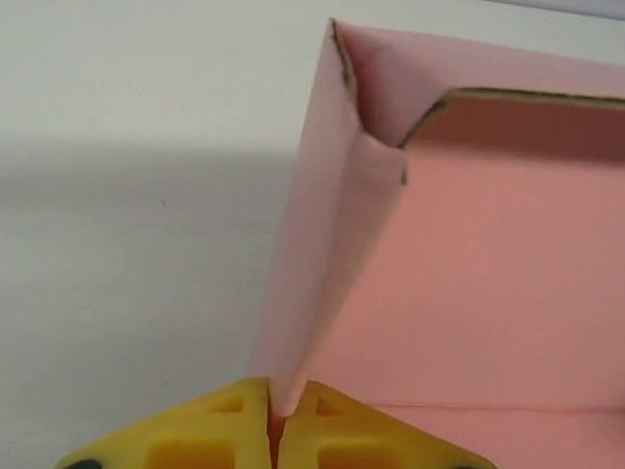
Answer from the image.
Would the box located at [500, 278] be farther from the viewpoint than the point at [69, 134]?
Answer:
no
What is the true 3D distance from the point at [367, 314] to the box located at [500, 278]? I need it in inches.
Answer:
A string stretched from the point at [367, 314] to the box located at [500, 278] would measure 1.2 in.
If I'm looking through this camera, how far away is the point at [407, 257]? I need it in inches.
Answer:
The distance from the camera to the point at [407, 257] is 4.7 in.
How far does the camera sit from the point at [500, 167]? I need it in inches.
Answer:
In camera coordinates, the point at [500, 167] has a depth of 4.4 in.
